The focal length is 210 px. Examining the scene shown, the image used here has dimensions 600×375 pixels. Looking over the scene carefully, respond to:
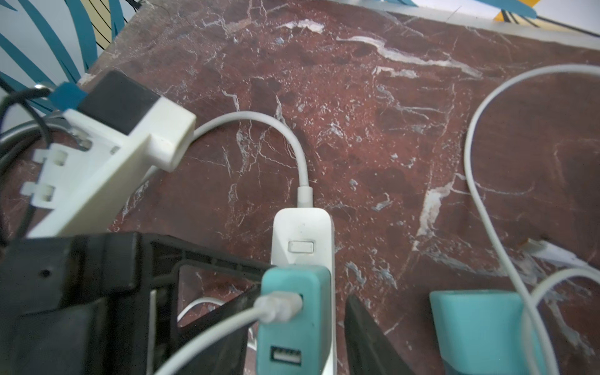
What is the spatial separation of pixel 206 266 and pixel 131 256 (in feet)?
0.11

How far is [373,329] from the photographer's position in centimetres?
7.2

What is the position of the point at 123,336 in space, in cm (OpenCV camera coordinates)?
(-6.1, 5.1, 7.6)

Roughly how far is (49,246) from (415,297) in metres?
0.18

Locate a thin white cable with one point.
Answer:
[221, 328]

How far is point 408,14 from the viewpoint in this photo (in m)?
0.21

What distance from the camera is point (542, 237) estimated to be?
131mm

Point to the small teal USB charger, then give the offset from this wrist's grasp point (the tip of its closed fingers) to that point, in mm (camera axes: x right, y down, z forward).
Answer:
(292, 325), offset (-1, 4, -7)

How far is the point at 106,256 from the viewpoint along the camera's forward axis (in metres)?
0.07

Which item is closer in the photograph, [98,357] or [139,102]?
[98,357]

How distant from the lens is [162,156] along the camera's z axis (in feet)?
0.38

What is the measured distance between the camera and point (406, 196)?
157 mm

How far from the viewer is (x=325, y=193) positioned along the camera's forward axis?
0.17 metres

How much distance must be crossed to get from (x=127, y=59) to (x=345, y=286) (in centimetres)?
38.3

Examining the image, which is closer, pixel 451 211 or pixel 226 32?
pixel 451 211

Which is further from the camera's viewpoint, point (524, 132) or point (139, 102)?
point (524, 132)

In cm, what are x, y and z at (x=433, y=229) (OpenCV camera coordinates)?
(9.7, 2.9, 14.6)

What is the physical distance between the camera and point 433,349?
127mm

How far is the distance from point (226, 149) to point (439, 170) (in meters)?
0.18
